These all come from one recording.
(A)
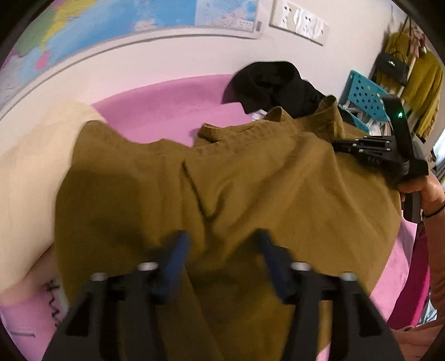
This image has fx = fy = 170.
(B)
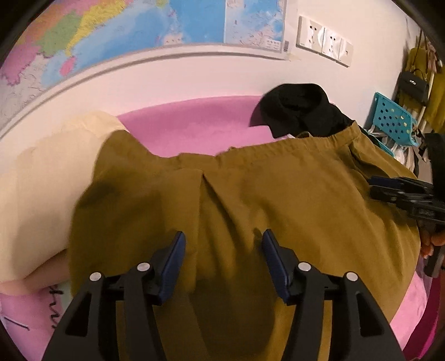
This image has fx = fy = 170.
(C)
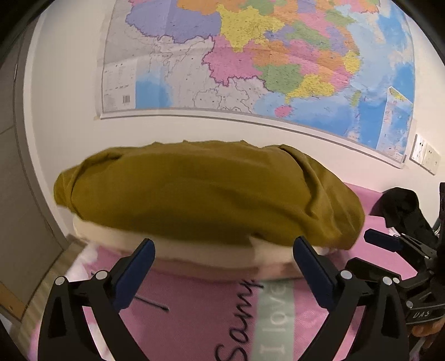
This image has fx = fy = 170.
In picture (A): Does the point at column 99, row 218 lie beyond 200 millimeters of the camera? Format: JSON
{"value": false}
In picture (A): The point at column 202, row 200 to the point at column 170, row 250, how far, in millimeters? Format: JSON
{"value_mm": 53}
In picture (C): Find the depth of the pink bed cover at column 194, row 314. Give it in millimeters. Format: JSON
{"value_mm": 146}
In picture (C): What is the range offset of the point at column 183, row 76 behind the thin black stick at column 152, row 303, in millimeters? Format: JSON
{"value_mm": 151}
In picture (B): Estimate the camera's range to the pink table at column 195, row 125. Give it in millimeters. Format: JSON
{"value_mm": 300}
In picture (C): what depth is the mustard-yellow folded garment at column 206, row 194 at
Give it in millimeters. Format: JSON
{"value_mm": 165}
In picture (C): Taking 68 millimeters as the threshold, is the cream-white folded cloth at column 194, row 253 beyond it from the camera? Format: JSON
{"value": true}
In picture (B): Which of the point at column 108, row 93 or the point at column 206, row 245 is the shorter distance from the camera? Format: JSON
{"value": "point at column 206, row 245"}
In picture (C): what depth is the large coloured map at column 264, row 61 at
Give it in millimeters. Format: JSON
{"value_mm": 258}
